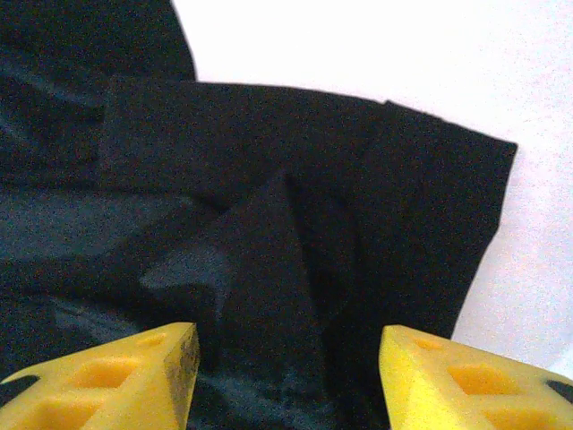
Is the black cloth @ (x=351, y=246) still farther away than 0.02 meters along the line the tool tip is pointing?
Yes.

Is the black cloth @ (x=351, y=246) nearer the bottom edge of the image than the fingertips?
No.

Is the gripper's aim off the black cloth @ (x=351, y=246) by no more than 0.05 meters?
Yes.

